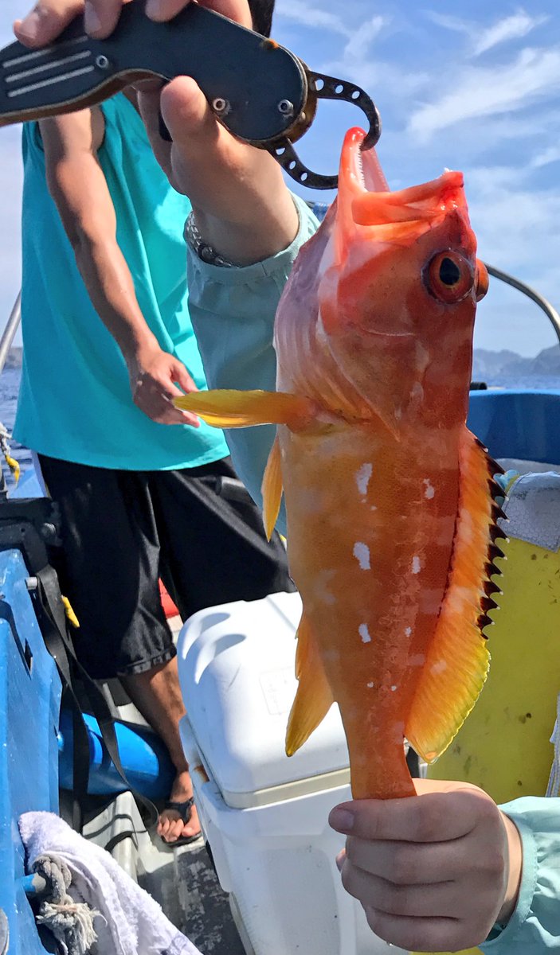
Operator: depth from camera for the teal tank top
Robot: 1.67 metres
